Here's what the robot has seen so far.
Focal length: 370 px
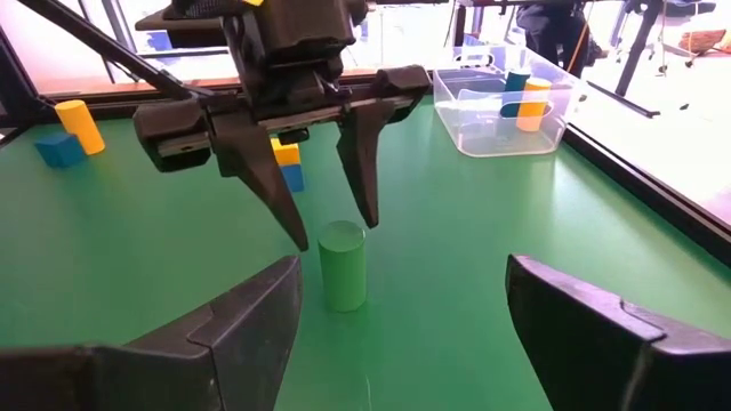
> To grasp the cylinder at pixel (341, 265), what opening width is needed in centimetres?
2.9 cm
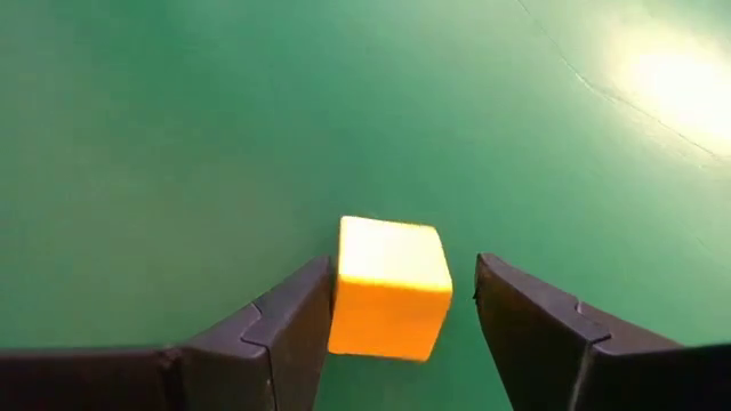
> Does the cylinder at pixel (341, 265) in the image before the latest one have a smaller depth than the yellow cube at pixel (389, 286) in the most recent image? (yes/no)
no
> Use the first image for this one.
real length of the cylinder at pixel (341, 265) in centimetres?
6.5 cm
